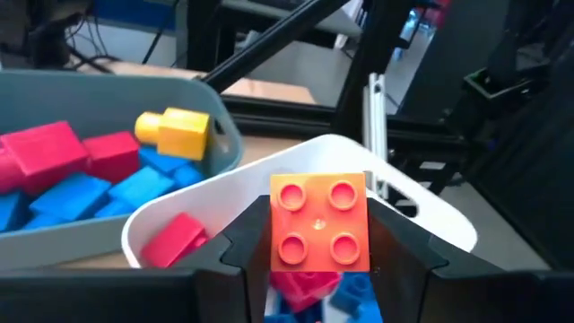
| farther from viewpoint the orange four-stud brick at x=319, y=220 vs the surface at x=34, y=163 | the surface at x=34, y=163 |
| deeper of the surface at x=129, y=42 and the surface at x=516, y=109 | the surface at x=129, y=42 |
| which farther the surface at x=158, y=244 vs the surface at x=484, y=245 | the surface at x=484, y=245 |
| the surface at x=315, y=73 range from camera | 298.9 centimeters |
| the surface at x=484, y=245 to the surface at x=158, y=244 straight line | 178.8 centimeters |
